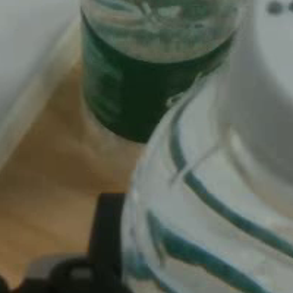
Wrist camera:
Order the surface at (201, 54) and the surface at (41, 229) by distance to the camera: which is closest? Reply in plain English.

It looks like the surface at (201, 54) is nearer.

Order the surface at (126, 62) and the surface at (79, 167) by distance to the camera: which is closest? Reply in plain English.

It looks like the surface at (126, 62) is nearer.

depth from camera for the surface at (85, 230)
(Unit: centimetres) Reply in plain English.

Looks like 37.2 cm.

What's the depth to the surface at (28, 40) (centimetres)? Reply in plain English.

Around 41.3 cm.

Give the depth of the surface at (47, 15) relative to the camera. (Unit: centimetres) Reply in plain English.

I'd estimate 41.9 cm.

